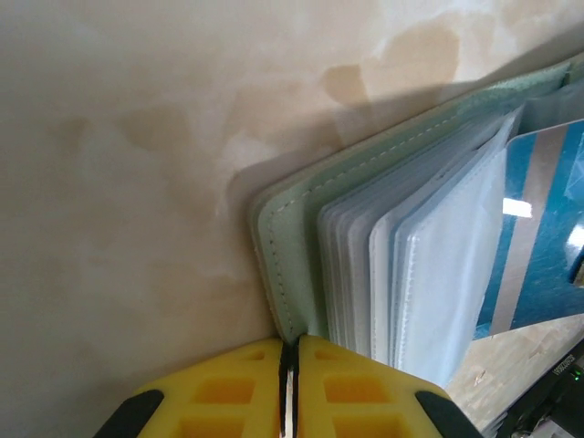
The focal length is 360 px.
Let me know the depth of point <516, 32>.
3.6 inches
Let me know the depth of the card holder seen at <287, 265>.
2.9 inches
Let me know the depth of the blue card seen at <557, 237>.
4.4 inches
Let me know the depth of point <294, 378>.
3.4 inches
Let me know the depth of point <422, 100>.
3.3 inches
